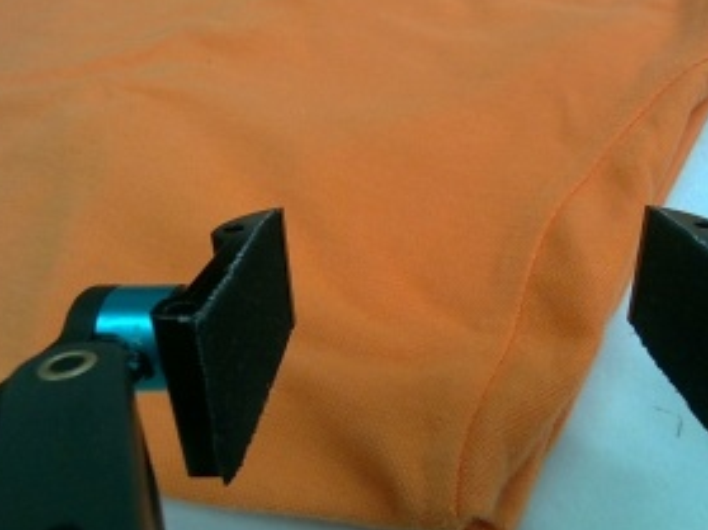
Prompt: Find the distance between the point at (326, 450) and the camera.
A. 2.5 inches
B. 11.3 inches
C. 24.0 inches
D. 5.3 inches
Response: D

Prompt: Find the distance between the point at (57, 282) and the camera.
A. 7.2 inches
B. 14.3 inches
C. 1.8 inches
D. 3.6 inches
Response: A

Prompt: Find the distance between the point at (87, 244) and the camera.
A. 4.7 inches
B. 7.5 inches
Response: B

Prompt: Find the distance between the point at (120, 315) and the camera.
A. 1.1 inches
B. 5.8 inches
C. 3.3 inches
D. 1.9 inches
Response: C

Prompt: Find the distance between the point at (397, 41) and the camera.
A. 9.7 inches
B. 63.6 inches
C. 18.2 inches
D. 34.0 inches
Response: A

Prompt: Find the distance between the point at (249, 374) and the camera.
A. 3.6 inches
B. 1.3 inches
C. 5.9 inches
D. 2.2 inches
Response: A

